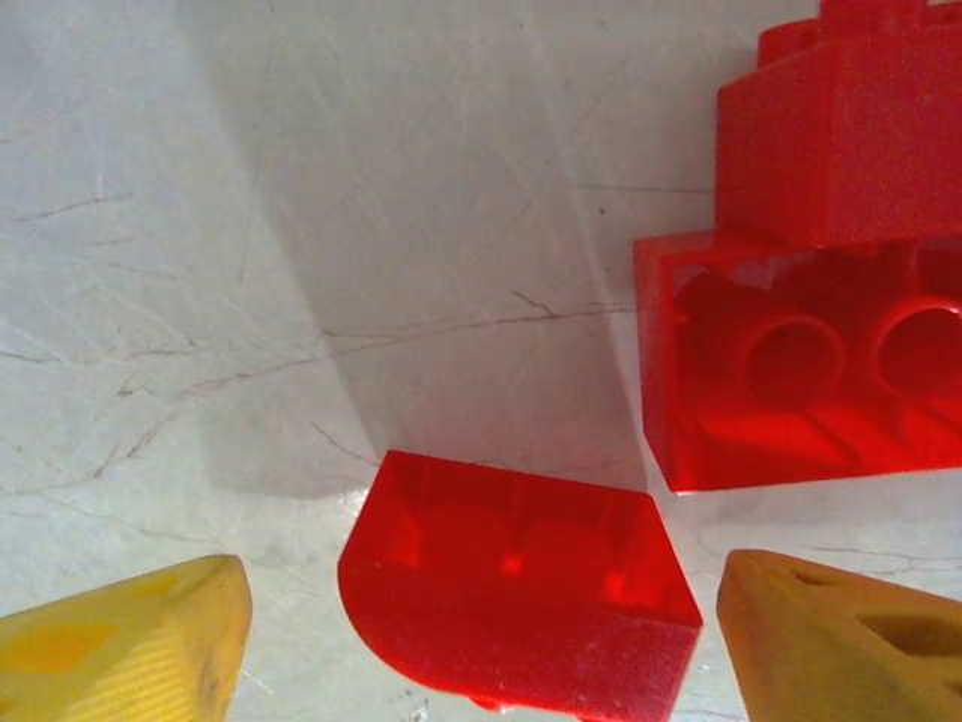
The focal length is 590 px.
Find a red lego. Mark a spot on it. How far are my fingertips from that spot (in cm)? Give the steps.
Where the fingertips would meet: at (483, 585), depth ≈ 9.3 cm
Red lego: at (519, 572), depth ≈ 7.9 cm
Ahead = object depth - fingertip depth = 7.9 - 9.3 = -1.4 cm
Right of the fingertips ≈ 0.5 cm
Down from the fingertips ≈ -0.7 cm
Straight-line distance = √(ahead² + right² + down²) = √((-1.4)² + 0.5² + (-0.7)²) = 1.6 cm
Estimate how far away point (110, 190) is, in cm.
9.3
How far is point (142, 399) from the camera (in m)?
0.10
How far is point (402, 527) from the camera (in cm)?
8.6
